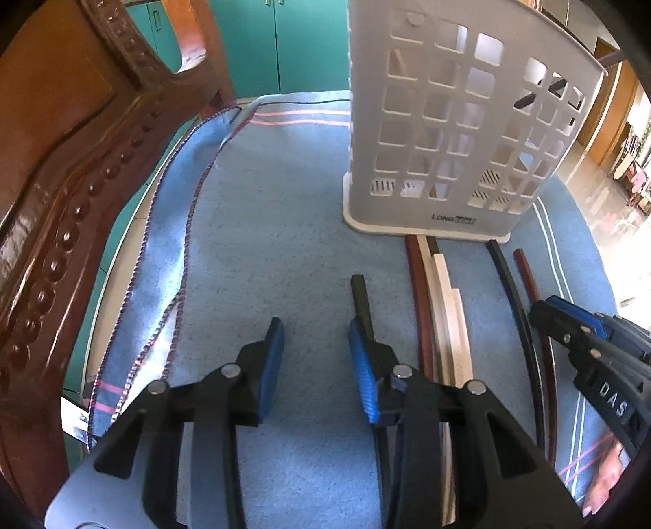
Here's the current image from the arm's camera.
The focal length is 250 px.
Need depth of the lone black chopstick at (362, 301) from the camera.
0.137 m.
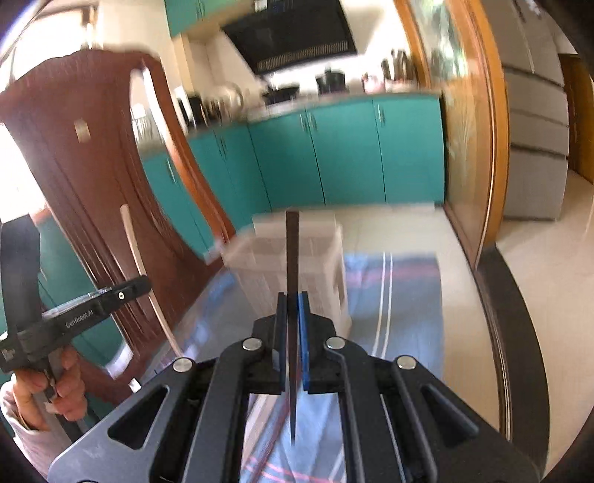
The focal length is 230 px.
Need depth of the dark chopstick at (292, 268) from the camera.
0.108 m.
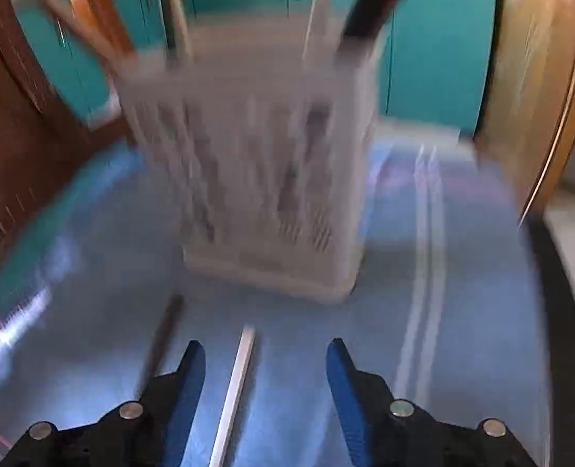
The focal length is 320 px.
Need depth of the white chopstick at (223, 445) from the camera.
0.150 m.
